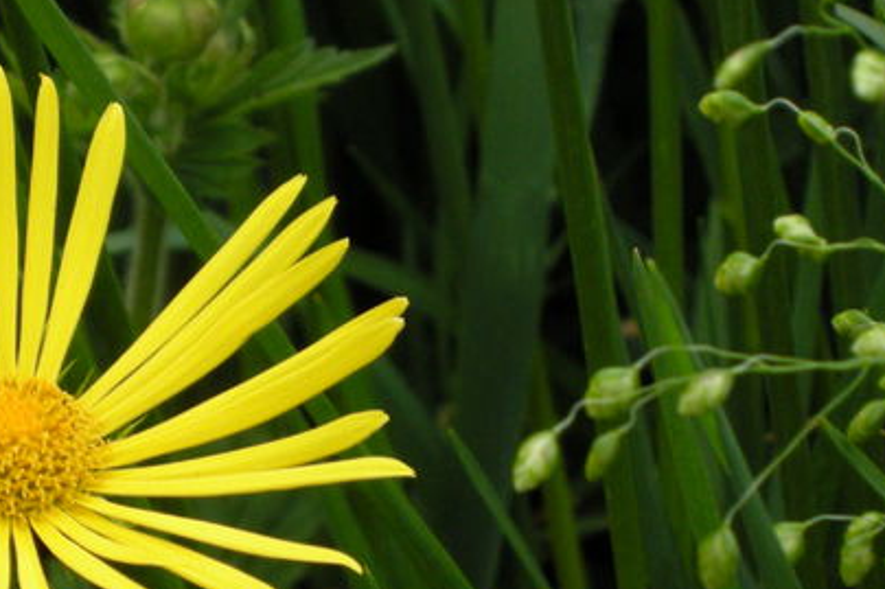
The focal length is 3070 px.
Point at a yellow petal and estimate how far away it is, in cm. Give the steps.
Pixel: (248, 478)
Edge pixels: (90, 487), (412, 469)
Size in pixels = √((412 - 90)² + (487 - 469)²) = 323 px
Real size ≈ 2.6 cm
Depth = focal length · real size / size in pixels = 3070 · 2.6 / 323 = 24.7 cm
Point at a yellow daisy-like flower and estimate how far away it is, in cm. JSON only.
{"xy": [12, 377], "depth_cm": 27.0}
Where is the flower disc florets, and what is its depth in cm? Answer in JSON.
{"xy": [14, 445], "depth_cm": 25.2}
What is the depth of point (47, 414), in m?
0.261
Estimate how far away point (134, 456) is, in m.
0.261
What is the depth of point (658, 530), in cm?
31.5
